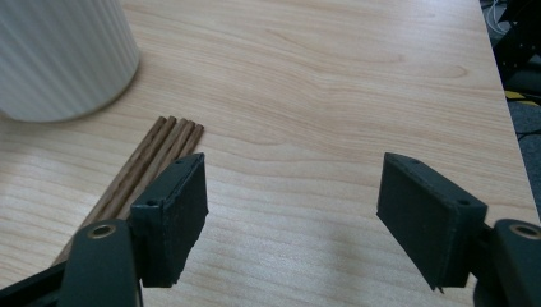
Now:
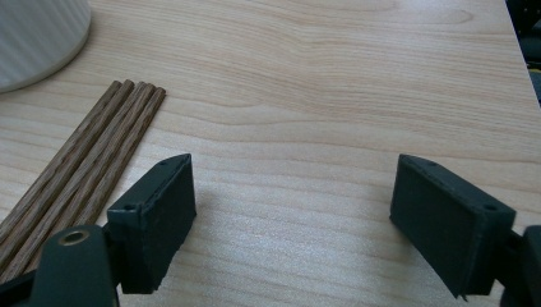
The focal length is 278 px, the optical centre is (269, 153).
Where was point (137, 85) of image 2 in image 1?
[179, 120]
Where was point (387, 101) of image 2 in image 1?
[392, 146]
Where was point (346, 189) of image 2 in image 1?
[357, 222]
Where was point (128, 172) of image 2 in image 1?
hidden
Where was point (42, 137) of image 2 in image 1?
[99, 163]
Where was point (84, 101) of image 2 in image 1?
[134, 133]
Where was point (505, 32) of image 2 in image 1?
[495, 88]
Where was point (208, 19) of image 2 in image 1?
[239, 63]
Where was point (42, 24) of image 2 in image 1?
[106, 68]
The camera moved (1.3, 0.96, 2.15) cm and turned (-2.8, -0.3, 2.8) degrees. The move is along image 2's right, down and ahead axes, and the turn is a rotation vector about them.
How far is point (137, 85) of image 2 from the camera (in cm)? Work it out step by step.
In image 1: (179, 120)
Lens distortion: small
Without the rotation = (179, 120) rotated by (2.8, 0.3, -2.8) degrees = (178, 111)
Disparity in x = 178 - 137 = 41 px
Pixels from centre = 178 - 269 = -91 px
Depth = (focal length * move right - pixels from centre * move ahead) / disparity = (278 * 1.3 - (-91) * 2.15) / 41 = (361.4 - (-195.65)) / 41 = 557.05 / 41 = 13.6 cm
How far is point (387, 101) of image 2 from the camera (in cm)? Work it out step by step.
In image 1: (392, 146)
Lens distortion: small
Without the rotation = (392, 146) rotated by (2.8, 0.3, -2.8) degrees = (393, 126)
Disparity in y = 126 - 101 = 25 px
Pixels from centre = 126 - 153 = -27 px
Depth = (focal length * move down - pixels from centre * move ahead) / disparity = (278 * 0.96 - (-27) * 2.15) / 25 = (266.88 - (-58.05)) / 25 = 324.93 / 25 = 13.0 cm
